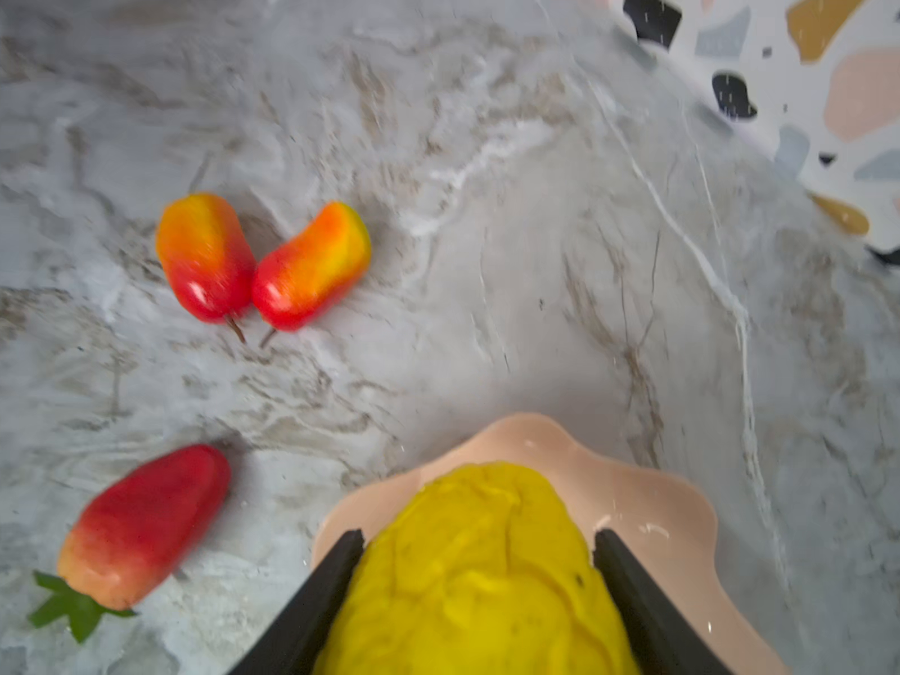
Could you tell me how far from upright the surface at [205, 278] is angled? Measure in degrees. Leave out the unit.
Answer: 76
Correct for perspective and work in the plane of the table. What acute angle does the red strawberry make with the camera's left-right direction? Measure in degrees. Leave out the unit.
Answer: 48
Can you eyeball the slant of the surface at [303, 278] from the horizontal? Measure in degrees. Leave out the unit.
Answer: 15
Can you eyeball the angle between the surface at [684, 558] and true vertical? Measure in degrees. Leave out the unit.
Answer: 44
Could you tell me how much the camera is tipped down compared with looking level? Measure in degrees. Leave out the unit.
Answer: 78
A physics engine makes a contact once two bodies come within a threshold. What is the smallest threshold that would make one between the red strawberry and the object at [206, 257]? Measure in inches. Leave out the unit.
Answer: 2.5
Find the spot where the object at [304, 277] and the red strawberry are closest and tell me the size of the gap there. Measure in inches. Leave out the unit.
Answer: 2.8
